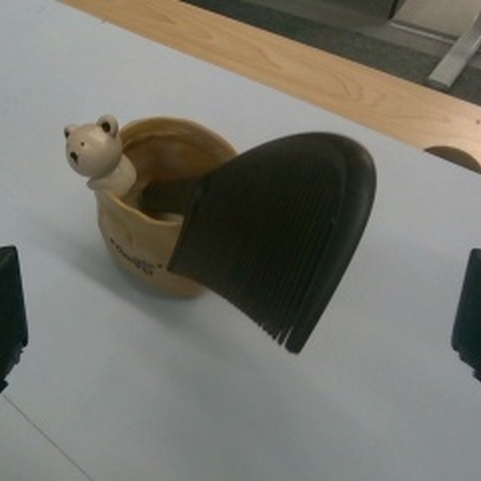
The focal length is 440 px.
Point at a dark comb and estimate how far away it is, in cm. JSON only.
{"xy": [277, 211], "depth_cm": 11.3}
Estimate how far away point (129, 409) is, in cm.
23.1
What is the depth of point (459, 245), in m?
0.28
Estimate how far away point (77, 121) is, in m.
0.36
